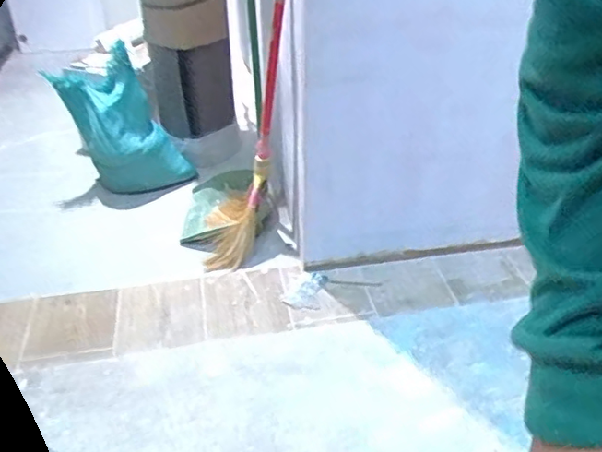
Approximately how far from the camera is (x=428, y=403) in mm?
1137

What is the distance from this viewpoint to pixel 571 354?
0.289 metres

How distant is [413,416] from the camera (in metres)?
1.113

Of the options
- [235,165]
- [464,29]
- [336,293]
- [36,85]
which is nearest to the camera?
[464,29]

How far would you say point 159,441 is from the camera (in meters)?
1.072

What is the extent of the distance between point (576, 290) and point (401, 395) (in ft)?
2.993

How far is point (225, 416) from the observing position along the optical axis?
1.107m

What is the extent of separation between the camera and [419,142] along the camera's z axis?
1328mm

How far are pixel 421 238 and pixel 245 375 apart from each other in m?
0.570

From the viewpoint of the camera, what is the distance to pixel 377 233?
1417 millimetres

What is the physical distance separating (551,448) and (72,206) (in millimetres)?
1571

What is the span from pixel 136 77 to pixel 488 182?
37.83 inches

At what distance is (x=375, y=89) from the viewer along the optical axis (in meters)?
1.204

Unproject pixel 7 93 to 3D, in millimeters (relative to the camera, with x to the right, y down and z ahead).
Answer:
(-1147, -518, 2229)

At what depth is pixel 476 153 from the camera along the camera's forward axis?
4.537 feet

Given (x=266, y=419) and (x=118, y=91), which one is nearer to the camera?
(x=266, y=419)

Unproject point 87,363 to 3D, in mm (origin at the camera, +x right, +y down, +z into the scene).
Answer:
(-458, 295, 1221)

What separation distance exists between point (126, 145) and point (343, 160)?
2.195ft

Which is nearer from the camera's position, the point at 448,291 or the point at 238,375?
the point at 238,375

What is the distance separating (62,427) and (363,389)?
1.958 feet

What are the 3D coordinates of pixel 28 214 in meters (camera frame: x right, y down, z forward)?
(-0.788, -0.033, 1.644)

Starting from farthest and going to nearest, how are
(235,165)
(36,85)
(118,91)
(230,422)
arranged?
(36,85), (235,165), (118,91), (230,422)
